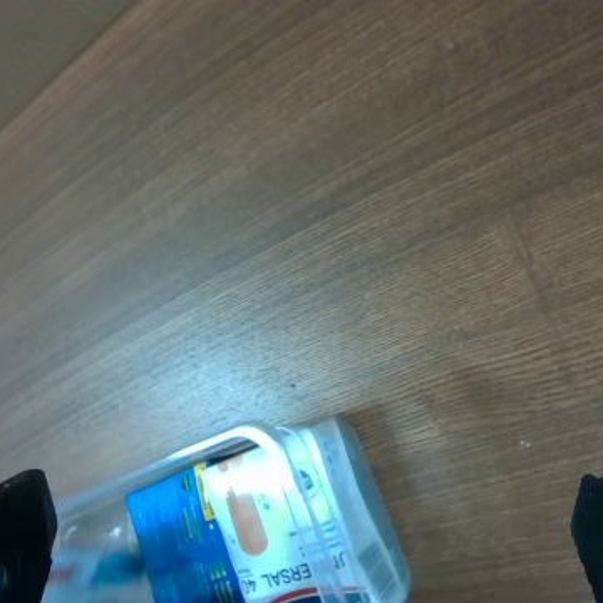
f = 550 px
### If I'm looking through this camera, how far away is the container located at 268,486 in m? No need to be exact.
0.29

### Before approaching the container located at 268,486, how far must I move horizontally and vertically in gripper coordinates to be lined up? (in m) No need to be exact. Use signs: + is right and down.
(-0.03, 0.14)

